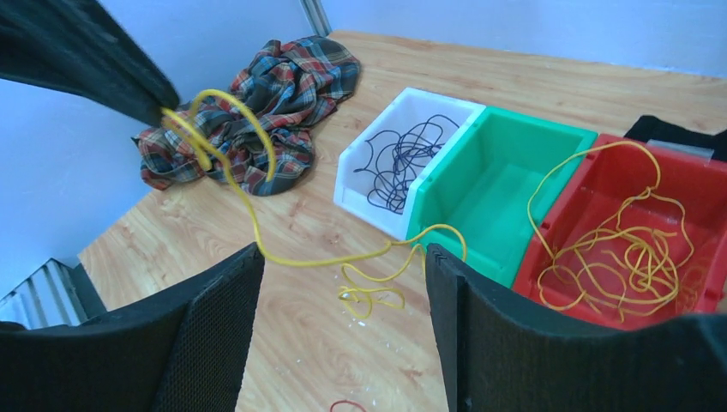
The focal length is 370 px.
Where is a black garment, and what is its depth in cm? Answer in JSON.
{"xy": [650, 129], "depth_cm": 42.3}
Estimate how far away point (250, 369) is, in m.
0.409
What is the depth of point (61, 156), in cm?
61.8
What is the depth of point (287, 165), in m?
0.566
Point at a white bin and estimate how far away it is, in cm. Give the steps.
Pixel: (417, 105)
Endpoints: (359, 217), (436, 93)
Apparent size = √((436 - 359)² + (217 - 93)²) = 146 px
True size ≈ 18.7 cm
Distance = focal length · true size / apparent size = 370 · 18.7 / 146 = 47.4 cm
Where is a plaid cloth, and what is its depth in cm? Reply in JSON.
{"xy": [298, 77], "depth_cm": 65.7}
